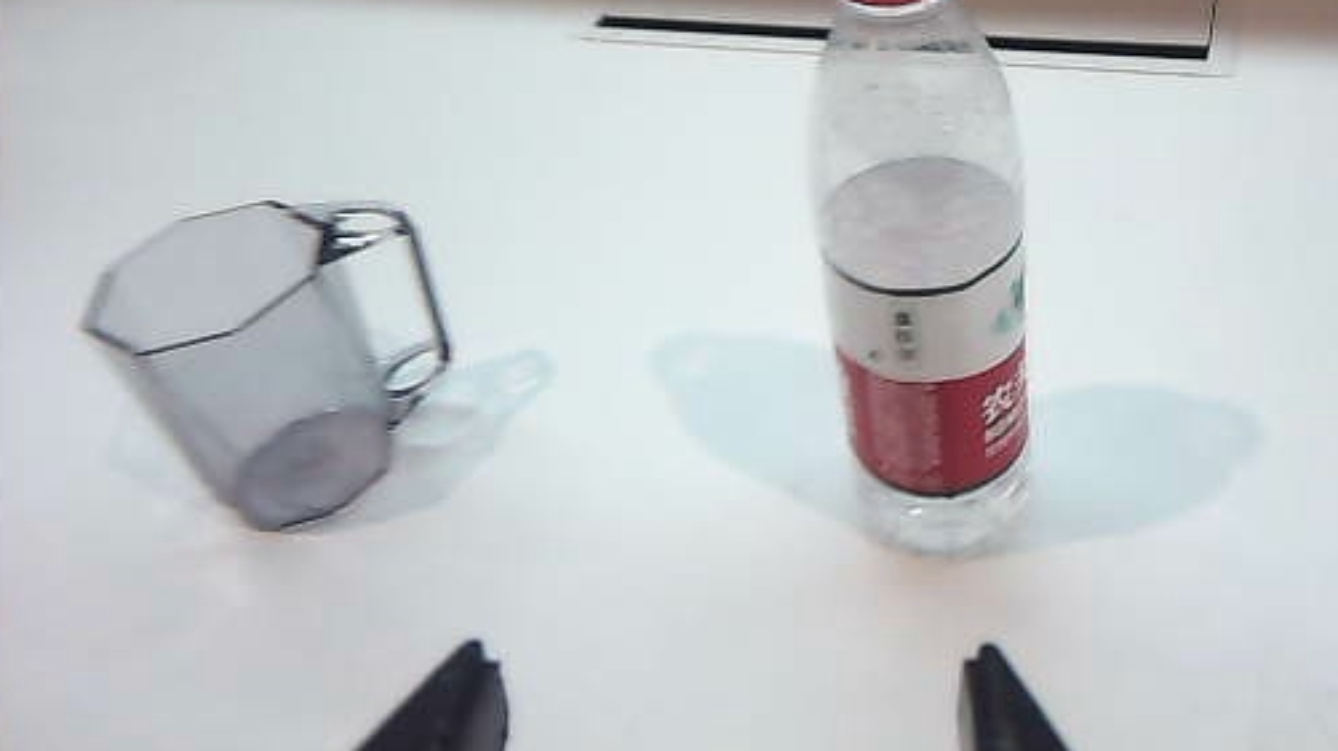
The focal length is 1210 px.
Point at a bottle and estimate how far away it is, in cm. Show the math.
Location: (917, 148)
Opposite edges: (819, 227), (1022, 221)
Size in the image = sqrt((1022 - 819)^2 + (227 - 221)^2) = 203 px
Actual size: about 5.8 cm
Depth = focal length * actual size / size in the image = 1210 * 5.8 / 203 = 34.6 cm
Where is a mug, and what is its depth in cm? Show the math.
Location: (292, 375)
Opposite edges: (201, 216), (390, 455)
Size in the image = sqrt((390 - 201)^2 + (455 - 216)^2) = 305 px
Actual size: about 11.4 cm
Depth = focal length * actual size / size in the image = 1210 * 11.4 / 305 = 45.2 cm
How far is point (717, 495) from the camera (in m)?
0.456
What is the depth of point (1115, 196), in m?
0.571
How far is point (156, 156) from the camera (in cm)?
69.8
